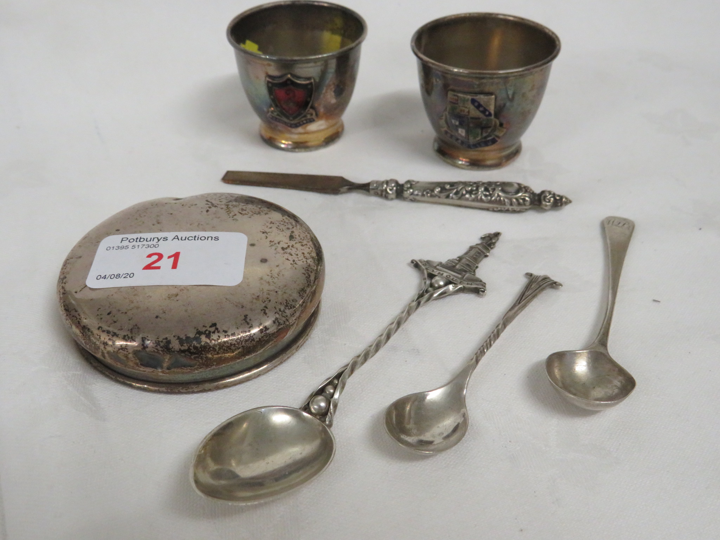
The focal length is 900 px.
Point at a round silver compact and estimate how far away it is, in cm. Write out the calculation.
Pixel: (191, 290)
Edges: (62, 312), (323, 271)
Apparent size = √((323 − 62)² + (312 − 271)²) = 264 px
True size ≈ 7.8 cm
Depth = focal length × true size ÷ apparent size = 900 × 7.8 ÷ 264 = 26.6 cm
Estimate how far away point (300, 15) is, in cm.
37.4
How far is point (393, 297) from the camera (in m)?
0.297
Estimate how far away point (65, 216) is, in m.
0.337
